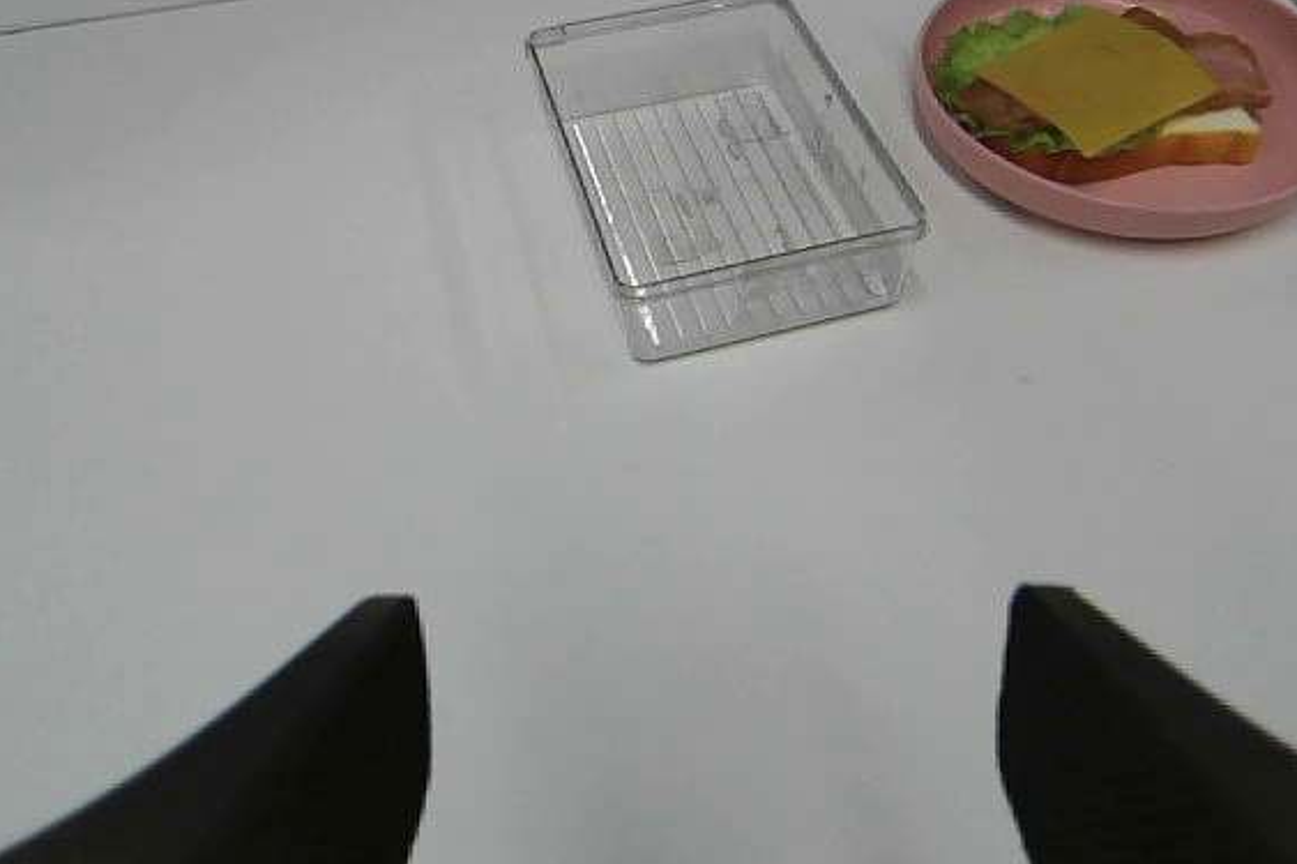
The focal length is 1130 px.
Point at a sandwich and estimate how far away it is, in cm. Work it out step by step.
Location: (1086, 93)
Endpoints: (946, 105), (1262, 77)
Apparent size = √((1262 − 946)² + (105 − 77)²) = 317 px
Physical size ≈ 15.5 cm
Depth = focal length × physical size / apparent size = 1130 × 15.5 / 317 = 55.3 cm
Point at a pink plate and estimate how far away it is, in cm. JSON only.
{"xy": [1162, 203], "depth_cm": 53.4}
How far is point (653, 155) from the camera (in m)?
0.568
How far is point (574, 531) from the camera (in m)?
0.423
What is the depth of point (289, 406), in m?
0.463
